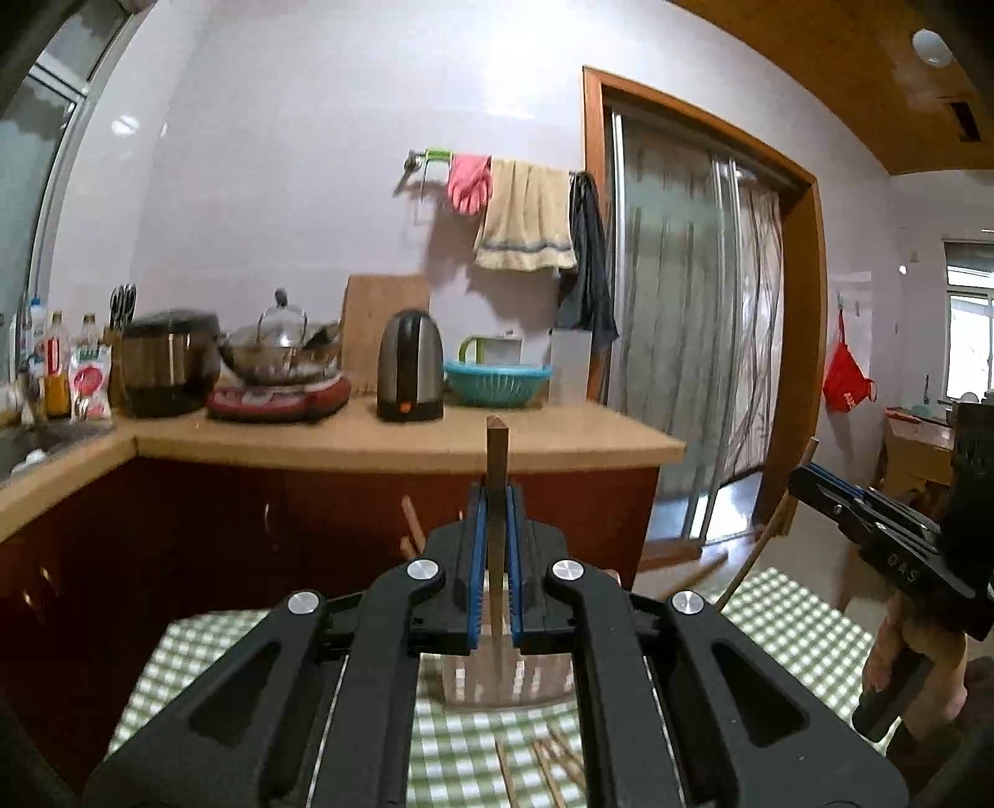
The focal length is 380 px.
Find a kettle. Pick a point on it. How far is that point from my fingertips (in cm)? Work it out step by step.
Where the fingertips would meet: pixel (495, 500), depth: about 13.1 cm
Kettle: pixel (410, 366), depth: about 74.6 cm
Forward = object depth - fingertip depth = 74.6 - 13.1 = 61.5 cm
Right of the fingertips: about -16.8 cm
Down from the fingertips: about -10.3 cm
Distance = sqrt(forward^2 + right^2 + down^2) = sqrt(61.5^2 + (-16.8)^2 + (-10.3)^2) = 64.6 cm
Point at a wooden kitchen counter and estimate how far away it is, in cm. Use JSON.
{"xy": [398, 434], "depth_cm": 68.9}
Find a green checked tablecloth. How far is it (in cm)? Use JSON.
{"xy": [783, 628], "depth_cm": 37.6}
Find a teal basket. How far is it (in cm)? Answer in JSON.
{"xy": [497, 381], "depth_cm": 92.2}
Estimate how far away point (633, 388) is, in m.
1.598
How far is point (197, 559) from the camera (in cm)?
57.3
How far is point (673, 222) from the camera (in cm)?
150.3
